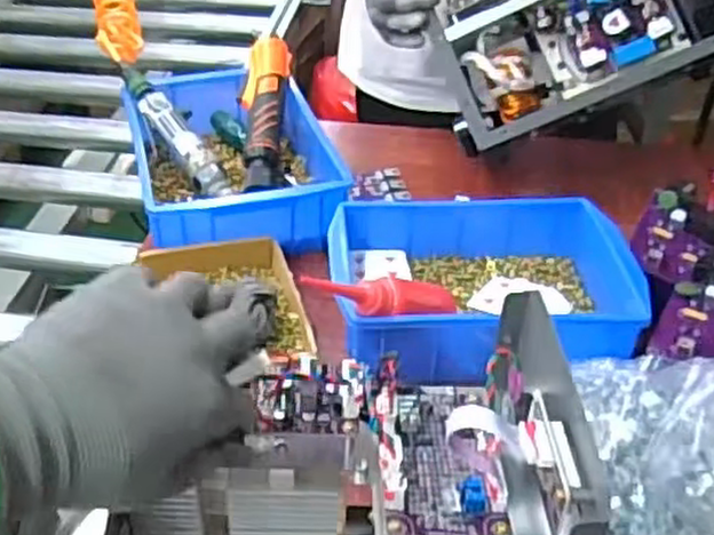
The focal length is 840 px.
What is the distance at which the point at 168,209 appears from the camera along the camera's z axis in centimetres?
79.7

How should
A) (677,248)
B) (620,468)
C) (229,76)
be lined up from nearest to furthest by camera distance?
(620,468)
(677,248)
(229,76)

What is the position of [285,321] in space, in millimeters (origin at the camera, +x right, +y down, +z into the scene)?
(-65, 48, 748)

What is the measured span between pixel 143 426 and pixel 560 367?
0.211 metres

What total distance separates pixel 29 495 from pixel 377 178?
698 millimetres

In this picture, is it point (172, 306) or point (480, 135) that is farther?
point (480, 135)

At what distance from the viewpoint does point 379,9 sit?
89.2 centimetres

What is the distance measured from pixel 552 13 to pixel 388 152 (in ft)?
0.905

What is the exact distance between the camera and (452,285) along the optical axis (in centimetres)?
82.2

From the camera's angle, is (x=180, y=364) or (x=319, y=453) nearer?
(x=180, y=364)

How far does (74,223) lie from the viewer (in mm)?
1419

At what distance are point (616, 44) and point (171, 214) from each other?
48.1 cm

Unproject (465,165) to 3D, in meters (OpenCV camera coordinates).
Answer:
(0.128, -0.124, 1.034)

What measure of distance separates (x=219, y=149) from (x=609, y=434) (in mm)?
566

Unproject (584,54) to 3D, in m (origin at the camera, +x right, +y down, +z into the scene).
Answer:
(0.231, -0.221, 0.894)

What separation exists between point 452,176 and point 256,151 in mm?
261

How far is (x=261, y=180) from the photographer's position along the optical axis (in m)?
0.904

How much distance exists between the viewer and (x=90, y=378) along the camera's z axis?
0.330 metres

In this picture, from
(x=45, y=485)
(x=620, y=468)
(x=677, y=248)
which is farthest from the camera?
(x=677, y=248)

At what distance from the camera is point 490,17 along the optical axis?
2.906 feet

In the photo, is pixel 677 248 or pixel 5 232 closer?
pixel 677 248

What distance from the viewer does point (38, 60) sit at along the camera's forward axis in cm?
166.6

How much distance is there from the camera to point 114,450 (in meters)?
0.331
